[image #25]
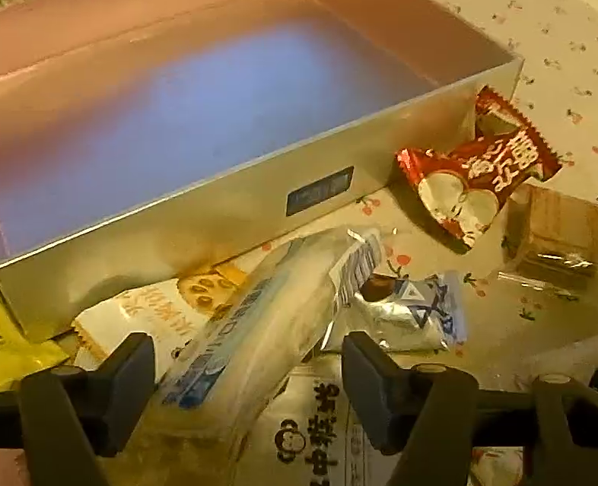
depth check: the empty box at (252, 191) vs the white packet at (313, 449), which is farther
empty box
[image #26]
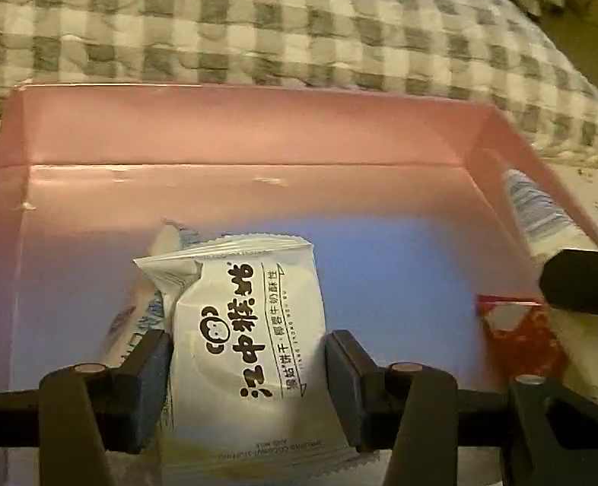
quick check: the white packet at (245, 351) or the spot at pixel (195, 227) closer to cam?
white packet at (245, 351)
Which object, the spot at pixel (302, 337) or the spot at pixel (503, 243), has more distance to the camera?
spot at pixel (503, 243)
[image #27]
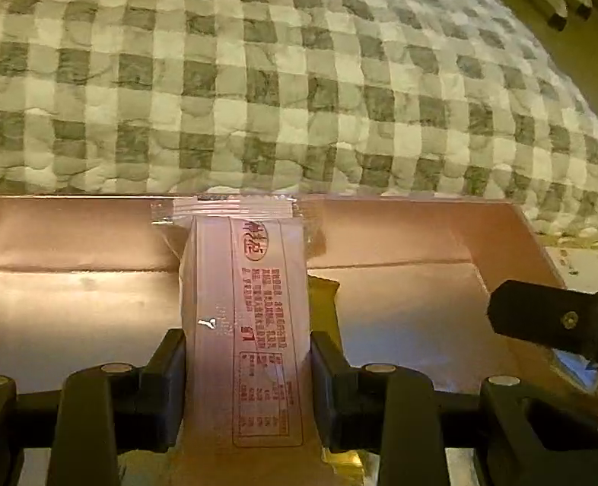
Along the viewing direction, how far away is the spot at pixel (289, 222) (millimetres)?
166
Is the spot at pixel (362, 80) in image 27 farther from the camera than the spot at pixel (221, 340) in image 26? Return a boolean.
True
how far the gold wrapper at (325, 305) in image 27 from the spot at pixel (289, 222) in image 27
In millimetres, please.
86
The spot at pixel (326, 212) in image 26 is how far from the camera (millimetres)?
273
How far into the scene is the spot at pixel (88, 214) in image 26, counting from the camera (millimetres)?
236
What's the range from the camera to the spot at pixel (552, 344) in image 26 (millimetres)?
208
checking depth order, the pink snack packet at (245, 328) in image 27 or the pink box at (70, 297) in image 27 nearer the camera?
pink snack packet
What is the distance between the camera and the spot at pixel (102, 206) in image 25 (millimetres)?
243
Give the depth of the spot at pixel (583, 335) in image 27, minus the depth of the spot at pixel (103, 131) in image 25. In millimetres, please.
-149
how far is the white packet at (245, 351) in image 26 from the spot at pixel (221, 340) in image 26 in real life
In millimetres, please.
7
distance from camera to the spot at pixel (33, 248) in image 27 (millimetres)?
220
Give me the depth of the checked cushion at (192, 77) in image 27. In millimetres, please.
258
